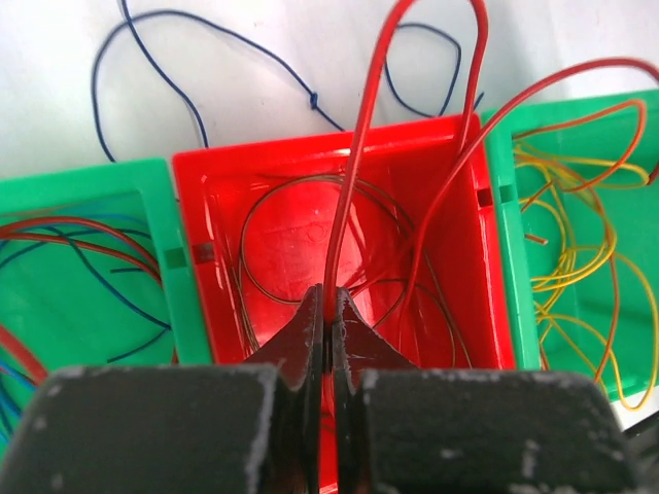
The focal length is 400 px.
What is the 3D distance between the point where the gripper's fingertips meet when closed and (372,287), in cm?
9.1

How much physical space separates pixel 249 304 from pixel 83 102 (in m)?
0.132

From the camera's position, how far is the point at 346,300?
13.3 cm

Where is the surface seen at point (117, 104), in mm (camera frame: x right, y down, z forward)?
(-109, -74, 203)

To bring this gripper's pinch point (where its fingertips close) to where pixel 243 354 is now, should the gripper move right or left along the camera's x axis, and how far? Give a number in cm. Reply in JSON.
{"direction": "left", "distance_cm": 3.2}

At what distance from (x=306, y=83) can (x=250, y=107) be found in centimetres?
3.5

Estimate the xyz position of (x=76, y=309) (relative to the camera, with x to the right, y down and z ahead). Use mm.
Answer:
(-130, 30, 202)

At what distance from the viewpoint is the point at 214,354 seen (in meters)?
0.144

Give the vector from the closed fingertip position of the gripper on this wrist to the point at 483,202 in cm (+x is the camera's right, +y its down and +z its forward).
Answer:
(6.5, -3.8, 1.8)

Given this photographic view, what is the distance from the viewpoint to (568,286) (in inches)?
10.50

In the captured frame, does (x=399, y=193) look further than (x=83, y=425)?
Yes

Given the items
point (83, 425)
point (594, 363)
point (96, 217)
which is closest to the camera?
point (83, 425)

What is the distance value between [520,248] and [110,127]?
20.5 centimetres

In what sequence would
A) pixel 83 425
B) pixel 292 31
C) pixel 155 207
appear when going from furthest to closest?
pixel 292 31 > pixel 155 207 > pixel 83 425

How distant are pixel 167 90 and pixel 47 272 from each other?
110 millimetres

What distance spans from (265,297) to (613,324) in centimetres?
19.9

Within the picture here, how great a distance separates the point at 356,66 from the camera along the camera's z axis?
0.764 feet

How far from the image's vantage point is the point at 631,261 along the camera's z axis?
22.8cm

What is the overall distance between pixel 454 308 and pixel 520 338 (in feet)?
0.107

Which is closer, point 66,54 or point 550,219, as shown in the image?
point 66,54

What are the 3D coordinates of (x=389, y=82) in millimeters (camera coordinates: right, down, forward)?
(34, -100, 238)

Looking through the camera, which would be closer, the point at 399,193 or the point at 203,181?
the point at 203,181

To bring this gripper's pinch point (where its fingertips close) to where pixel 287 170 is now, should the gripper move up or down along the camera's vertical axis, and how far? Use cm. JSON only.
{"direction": "up", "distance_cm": 4.9}

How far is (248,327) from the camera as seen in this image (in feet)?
0.716

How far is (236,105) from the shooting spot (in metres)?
0.217

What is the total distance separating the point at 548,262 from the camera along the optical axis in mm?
266

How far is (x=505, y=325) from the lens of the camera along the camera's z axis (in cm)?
17.4
